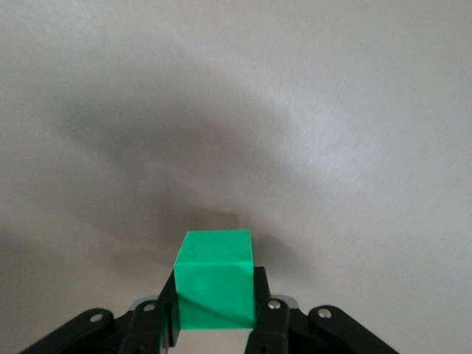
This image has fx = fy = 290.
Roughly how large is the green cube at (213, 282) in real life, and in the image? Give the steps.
Physical size ≈ 4.9 cm
Endpoints: (212, 231), (215, 329)
Size in the image = √((215 - 212)² + (329 - 231)²) = 98 px
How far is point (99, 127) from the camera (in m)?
0.17
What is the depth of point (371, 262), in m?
0.18
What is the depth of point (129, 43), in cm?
15.8
